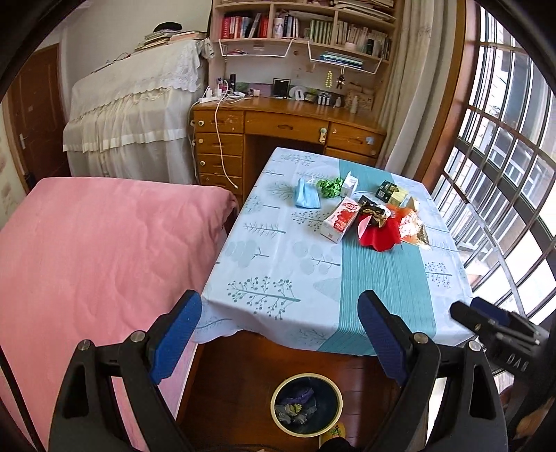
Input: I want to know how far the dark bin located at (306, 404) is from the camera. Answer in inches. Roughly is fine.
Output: 27 inches
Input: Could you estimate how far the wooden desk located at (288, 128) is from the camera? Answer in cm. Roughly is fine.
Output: 112 centimeters
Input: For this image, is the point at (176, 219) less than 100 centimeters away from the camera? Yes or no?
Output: yes
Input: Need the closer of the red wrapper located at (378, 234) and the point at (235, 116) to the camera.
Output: the red wrapper located at (378, 234)
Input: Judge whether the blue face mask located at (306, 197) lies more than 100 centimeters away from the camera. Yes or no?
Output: no
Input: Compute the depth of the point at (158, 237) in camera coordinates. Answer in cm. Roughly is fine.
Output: 60 centimeters
